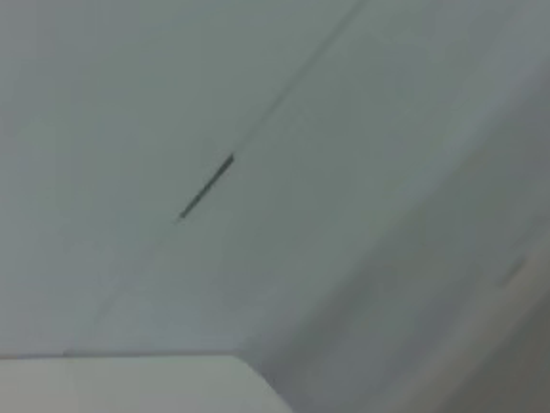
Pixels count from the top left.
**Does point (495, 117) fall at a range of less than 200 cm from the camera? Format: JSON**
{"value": true}

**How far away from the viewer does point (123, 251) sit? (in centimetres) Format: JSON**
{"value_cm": 57.3}

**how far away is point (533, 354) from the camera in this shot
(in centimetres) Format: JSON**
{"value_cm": 164.4}

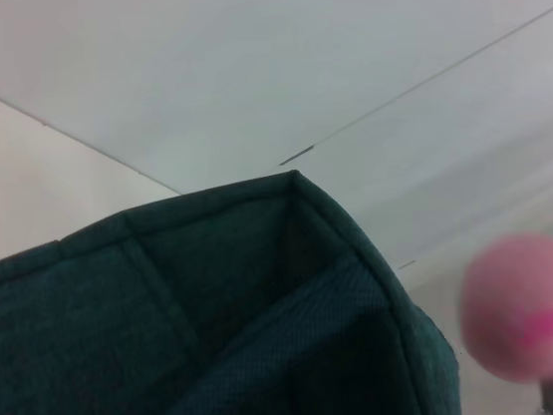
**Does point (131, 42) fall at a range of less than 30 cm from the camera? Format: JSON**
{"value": false}

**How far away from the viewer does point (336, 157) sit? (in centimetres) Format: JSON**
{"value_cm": 70.7}

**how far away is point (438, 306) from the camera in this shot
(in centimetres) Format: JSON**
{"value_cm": 168.5}

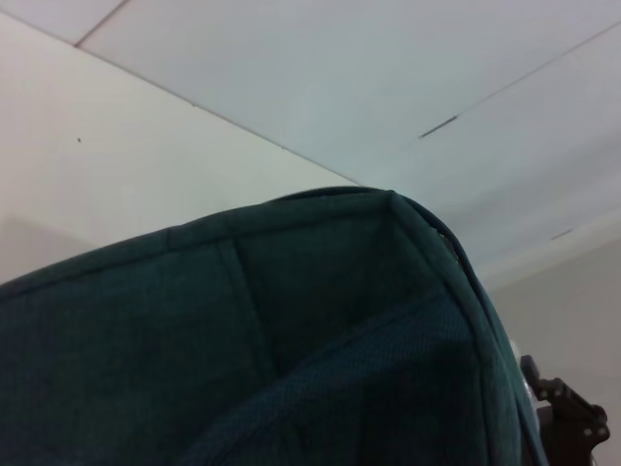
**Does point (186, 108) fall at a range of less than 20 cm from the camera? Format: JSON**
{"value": false}

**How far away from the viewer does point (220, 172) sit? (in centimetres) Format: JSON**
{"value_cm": 48.2}

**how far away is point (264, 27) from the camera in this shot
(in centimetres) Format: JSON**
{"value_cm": 43.2}

